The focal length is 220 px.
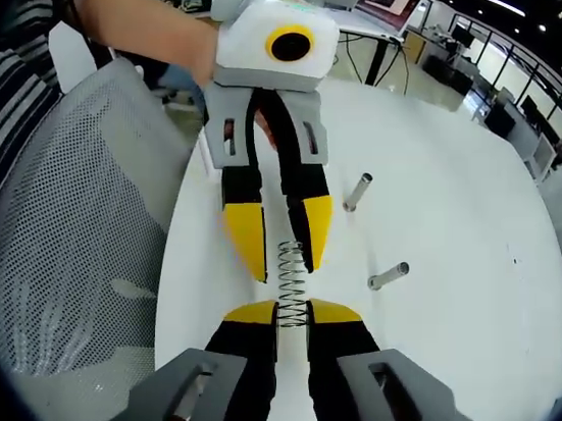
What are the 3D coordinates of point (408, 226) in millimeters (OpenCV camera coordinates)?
(165, 22, 244)

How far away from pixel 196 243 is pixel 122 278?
0.092 m

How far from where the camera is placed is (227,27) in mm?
83

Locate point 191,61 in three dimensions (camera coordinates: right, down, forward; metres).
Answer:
(-0.083, -0.136, 0.150)

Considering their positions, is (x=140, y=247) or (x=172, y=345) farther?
(x=140, y=247)

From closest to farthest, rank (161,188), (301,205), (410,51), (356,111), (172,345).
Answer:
(301,205) < (172,345) < (161,188) < (356,111) < (410,51)

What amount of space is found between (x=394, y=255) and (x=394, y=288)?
0.041 meters

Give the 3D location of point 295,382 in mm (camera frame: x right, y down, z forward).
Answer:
(12, 156, 148)

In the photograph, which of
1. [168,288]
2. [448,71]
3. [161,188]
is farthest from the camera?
[448,71]

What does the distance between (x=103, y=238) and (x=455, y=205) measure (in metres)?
0.477

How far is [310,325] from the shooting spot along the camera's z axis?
0.265ft

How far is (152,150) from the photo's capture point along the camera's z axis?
217mm

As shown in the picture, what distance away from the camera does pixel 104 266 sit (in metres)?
0.151

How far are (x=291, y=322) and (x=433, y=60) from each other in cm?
517.9

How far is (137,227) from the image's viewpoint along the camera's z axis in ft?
0.641

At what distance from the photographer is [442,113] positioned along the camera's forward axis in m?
0.456

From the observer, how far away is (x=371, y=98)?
0.417 meters

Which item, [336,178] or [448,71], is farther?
[448,71]

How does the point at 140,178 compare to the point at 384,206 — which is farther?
the point at 384,206

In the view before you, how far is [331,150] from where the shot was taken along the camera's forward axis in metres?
0.302

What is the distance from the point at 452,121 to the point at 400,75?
122.80 inches

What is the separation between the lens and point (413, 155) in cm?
32.3

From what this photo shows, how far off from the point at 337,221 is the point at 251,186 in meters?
0.146
